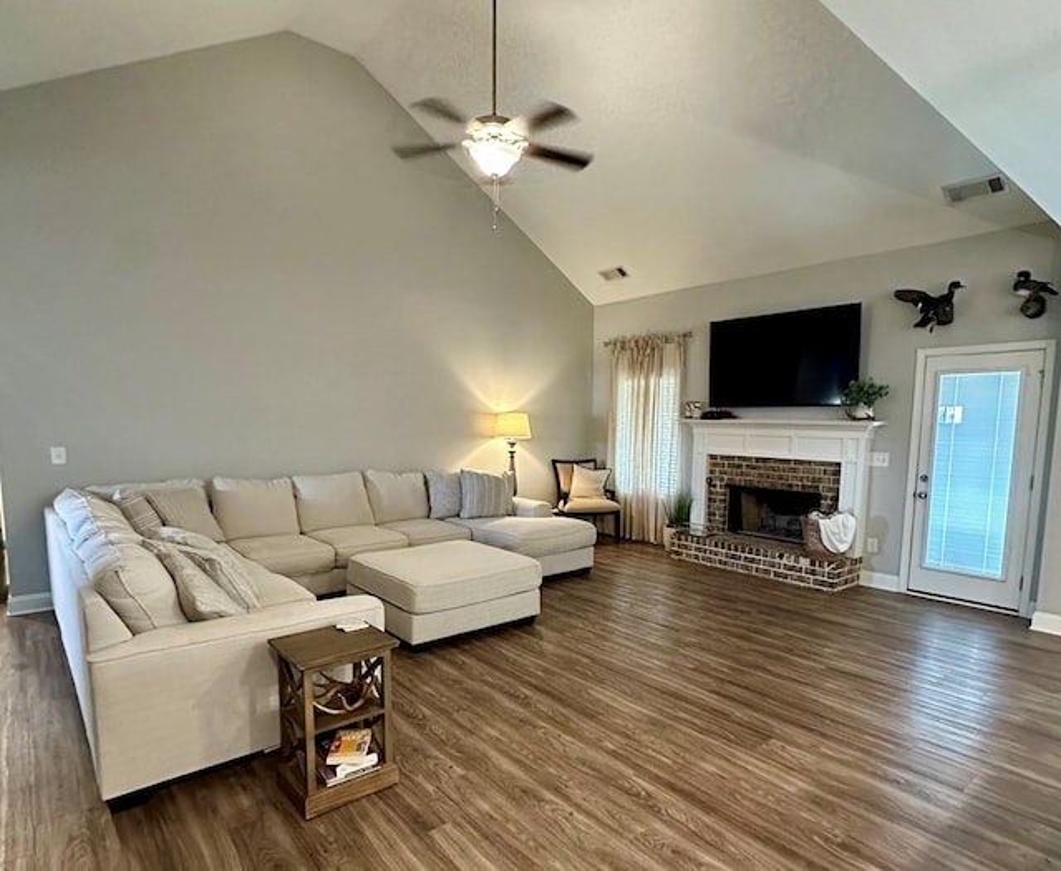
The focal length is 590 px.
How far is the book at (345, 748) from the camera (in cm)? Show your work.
Edge pixels: (329, 746), (370, 745)
Physical span ≈ 15.8 cm
Span in pixels = √((370 − 329)² + (746 − 745)²) = 41 px
Distance from the camera = focal length × physical span / span in pixels = 590 × 15.8 / 41 = 227.4 cm
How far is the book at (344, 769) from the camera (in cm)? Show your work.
Edge pixels: (318, 775), (378, 764)
Physical span ≈ 22.8 cm
Span in pixels = √((378 − 318)² + (775 − 764)²) = 61 px
Distance from the camera = focal length × physical span / span in pixels = 590 × 22.8 / 61 = 220.5 cm
